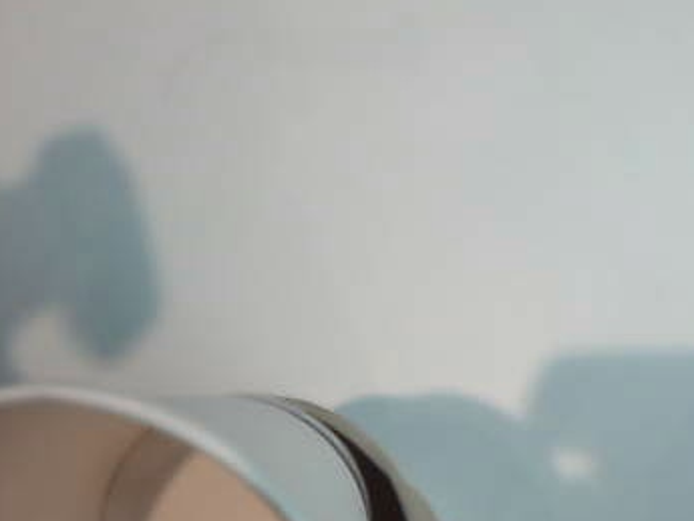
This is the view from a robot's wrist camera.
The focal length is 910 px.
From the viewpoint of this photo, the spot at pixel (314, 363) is 291 mm away.
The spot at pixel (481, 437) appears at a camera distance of 271 mm.
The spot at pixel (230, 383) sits 297 mm from the camera.
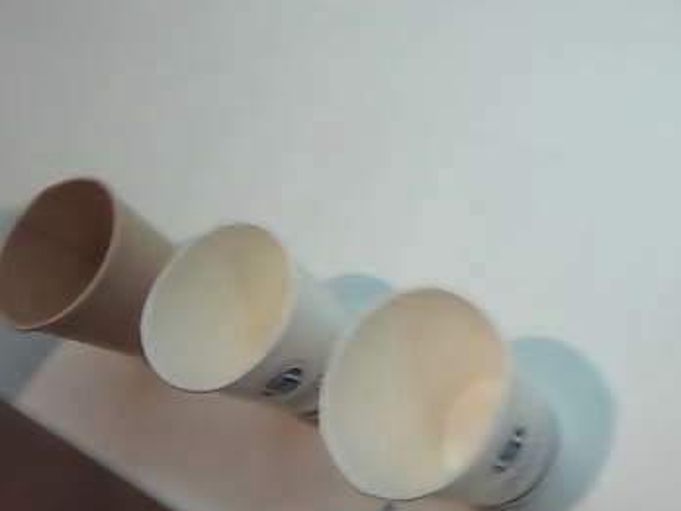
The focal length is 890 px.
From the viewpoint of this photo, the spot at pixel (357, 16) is 536 mm away.
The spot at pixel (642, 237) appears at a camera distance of 381 mm.
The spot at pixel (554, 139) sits 426 mm from the camera.
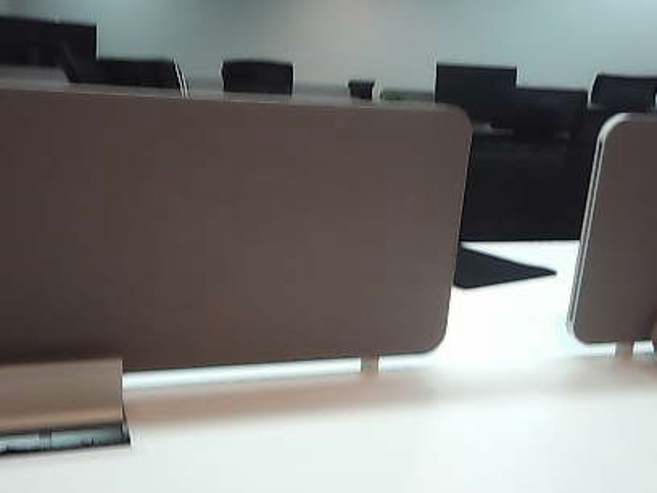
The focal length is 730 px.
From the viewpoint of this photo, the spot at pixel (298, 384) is 891 mm away.
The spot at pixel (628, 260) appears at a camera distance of 1027 mm.
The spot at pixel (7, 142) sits 724 mm from the camera.
